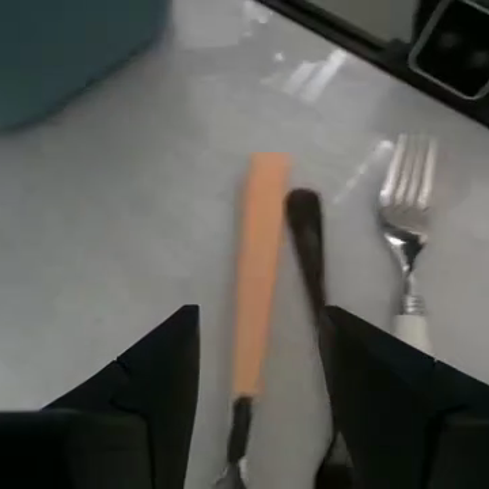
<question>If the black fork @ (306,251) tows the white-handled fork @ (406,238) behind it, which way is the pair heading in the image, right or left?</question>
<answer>left</answer>
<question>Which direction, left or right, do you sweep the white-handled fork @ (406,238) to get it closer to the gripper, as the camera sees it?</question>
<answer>left</answer>
